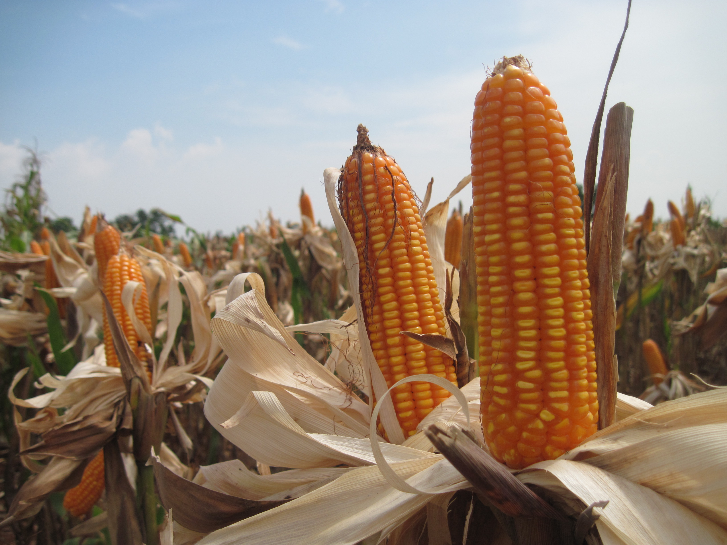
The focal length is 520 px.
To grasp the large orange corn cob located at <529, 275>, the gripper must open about 2.0 inches.
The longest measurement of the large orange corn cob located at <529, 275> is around 7.4 inches.
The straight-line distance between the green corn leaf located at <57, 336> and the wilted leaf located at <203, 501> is 15.0 inches.
